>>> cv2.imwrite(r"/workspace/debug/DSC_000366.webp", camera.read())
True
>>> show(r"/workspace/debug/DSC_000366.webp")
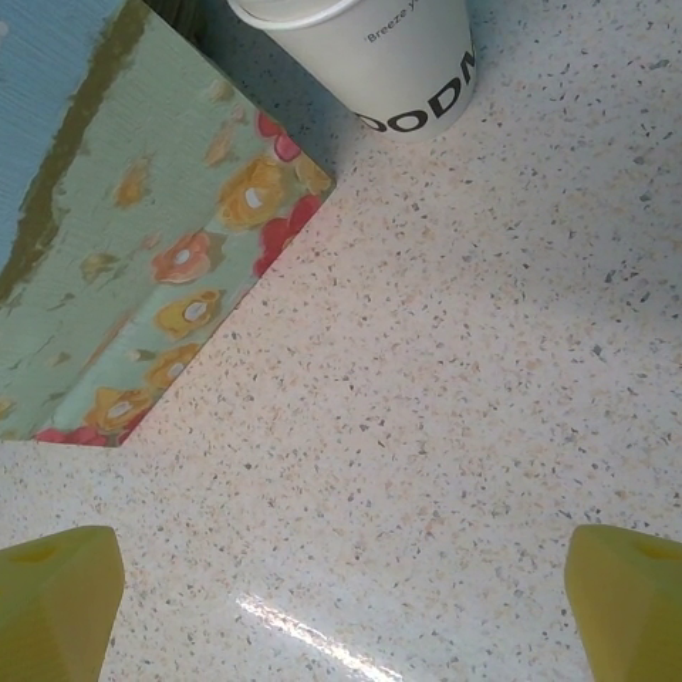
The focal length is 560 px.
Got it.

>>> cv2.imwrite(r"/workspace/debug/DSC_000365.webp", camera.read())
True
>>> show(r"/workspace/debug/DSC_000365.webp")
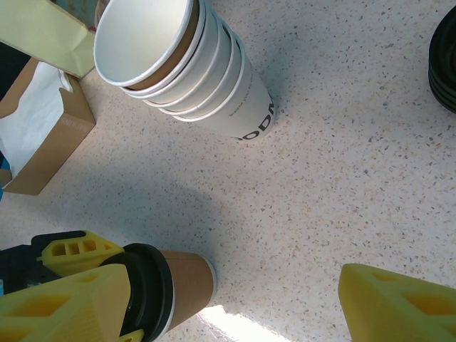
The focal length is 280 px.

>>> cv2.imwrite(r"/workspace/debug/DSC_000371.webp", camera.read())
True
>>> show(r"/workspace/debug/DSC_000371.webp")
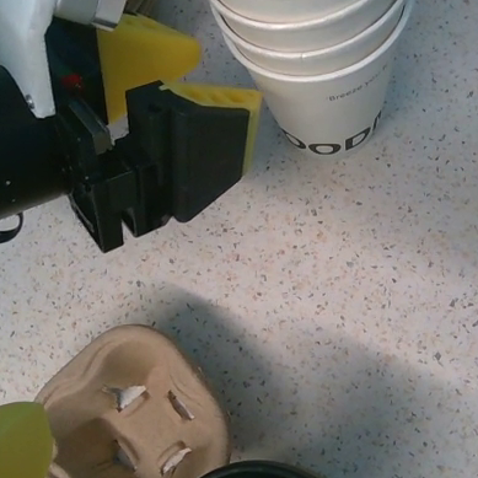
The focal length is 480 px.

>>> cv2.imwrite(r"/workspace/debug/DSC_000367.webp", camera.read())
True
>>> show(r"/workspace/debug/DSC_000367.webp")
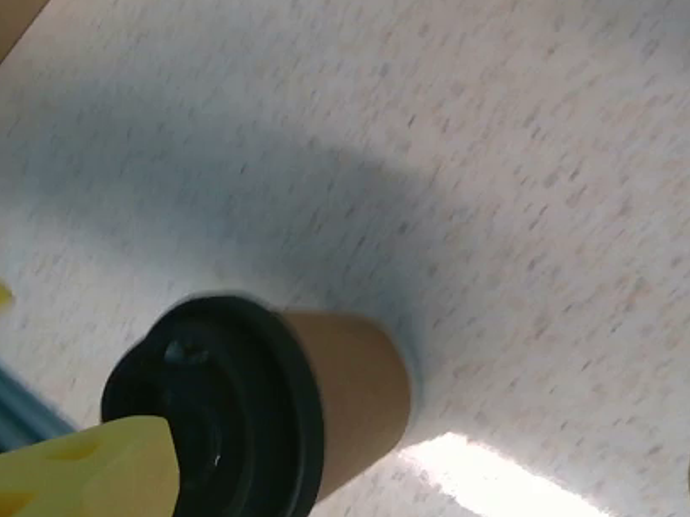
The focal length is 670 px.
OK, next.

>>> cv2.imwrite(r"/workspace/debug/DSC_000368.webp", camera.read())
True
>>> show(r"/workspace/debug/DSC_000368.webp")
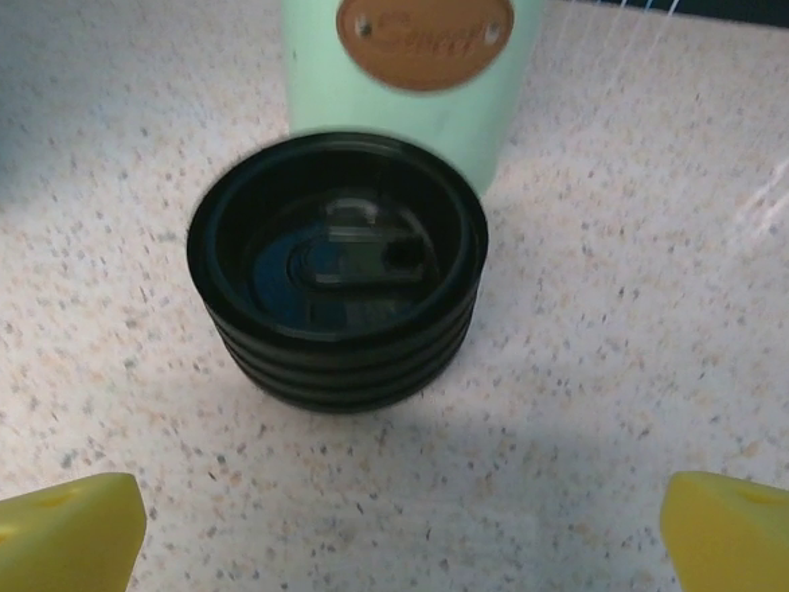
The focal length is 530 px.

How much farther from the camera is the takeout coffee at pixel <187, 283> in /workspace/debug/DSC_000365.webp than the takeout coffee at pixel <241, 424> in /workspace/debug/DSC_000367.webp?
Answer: 0.059 metres
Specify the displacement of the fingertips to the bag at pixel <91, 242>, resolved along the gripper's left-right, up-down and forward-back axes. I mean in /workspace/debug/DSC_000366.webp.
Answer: left by 0.103 metres, up by 0.009 metres, forward by 0.158 metres
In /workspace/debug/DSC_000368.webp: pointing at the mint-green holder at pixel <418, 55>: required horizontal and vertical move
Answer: right by 0.007 metres, up by 0.069 metres
